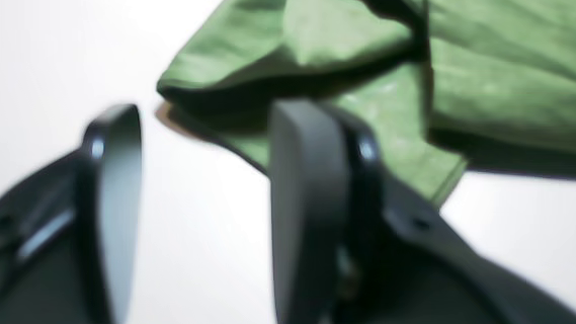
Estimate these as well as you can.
The spot at (371, 86) — depth in millimetres? A rough figure will do. Digits only.
=> 236
Can you tell how far the spot at (464, 63) is from the camera in millimetres? A rough figure will do. Digits only.
=> 210
how far away is the spot at (549, 47) from the camera in this shot
In millimetres, please. A rough figure will do. Digits only.
=> 208
How far away does the spot at (231, 253) sit from the point where this was shot in millimetres? A rough figure will do. Digits only.
=> 203
Estimate how far from the lens the spot at (92, 227) is. In millimetres, please. A rough figure will do. Digits only.
=> 85
